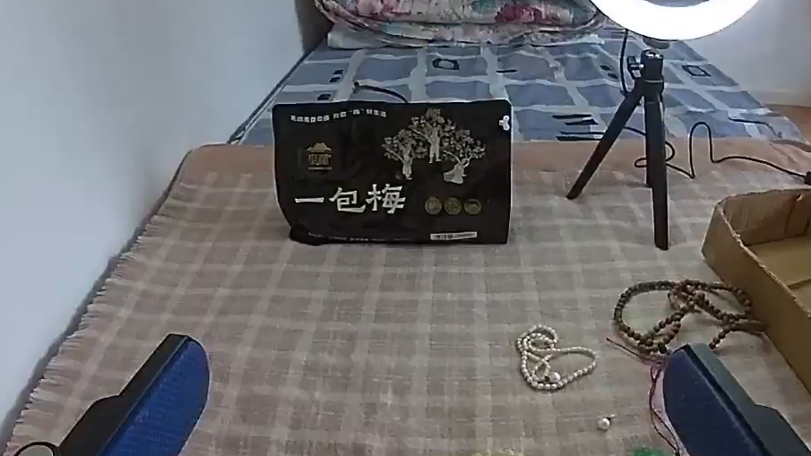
how wide is the black snack bag, more than 7 inches? Write 1 for yes and 0 for no.
Answer:
0
longest dimension the black snack bag
No need to be exact. Spell it out.
Answer:
Nine inches
